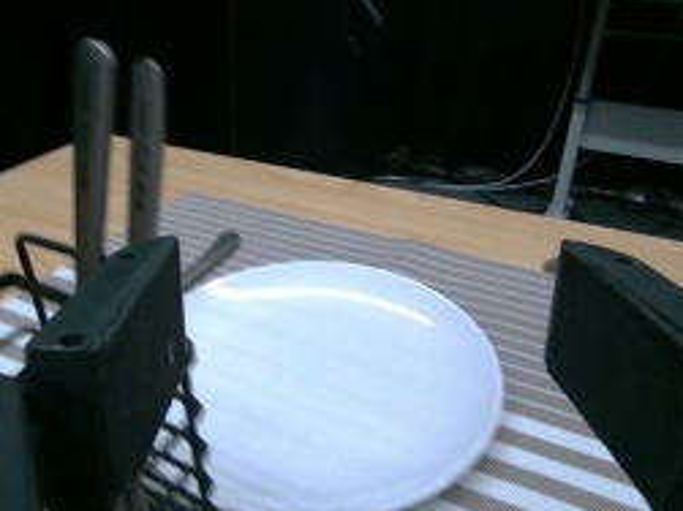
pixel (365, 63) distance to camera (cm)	169
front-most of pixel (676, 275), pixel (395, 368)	pixel (395, 368)
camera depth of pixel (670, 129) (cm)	163
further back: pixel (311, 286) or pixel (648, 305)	pixel (311, 286)
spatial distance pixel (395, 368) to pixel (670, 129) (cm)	160
